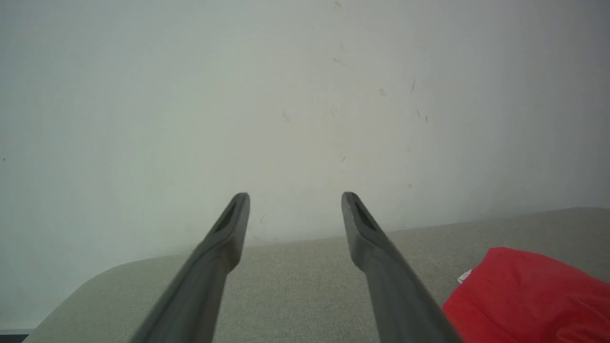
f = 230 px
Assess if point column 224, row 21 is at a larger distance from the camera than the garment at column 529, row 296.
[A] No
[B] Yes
B
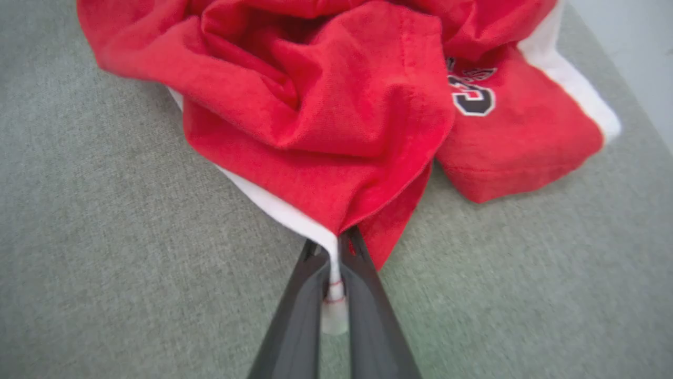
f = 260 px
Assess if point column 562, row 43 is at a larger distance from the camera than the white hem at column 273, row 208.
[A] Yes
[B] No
A
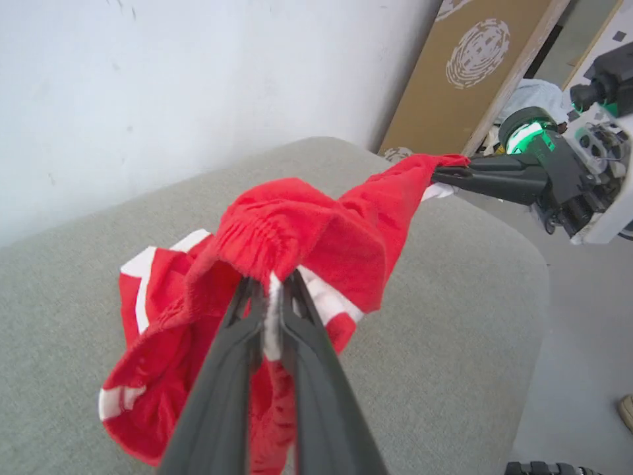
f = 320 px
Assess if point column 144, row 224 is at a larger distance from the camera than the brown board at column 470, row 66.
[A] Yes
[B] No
B
